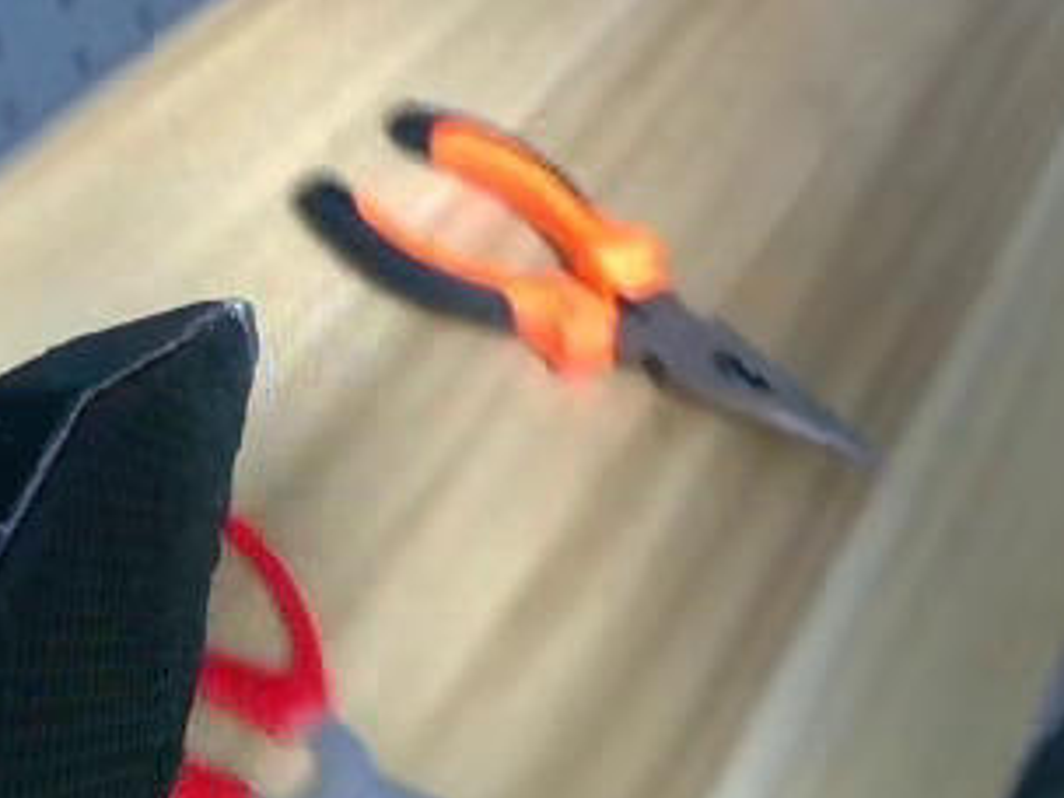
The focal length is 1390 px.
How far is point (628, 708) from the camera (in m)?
0.297
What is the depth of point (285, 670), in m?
0.279
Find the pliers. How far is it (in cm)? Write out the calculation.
Pixel: (596, 316)
Endpoints: (562, 370), (633, 229)
Apparent size = √((633 − 562)² + (370 − 229)²) = 158 px
Physical size ≈ 4.0 cm
Depth = focal length × physical size ÷ apparent size = 1390 × 4.0 ÷ 158 = 35.2 cm
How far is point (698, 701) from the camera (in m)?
0.300
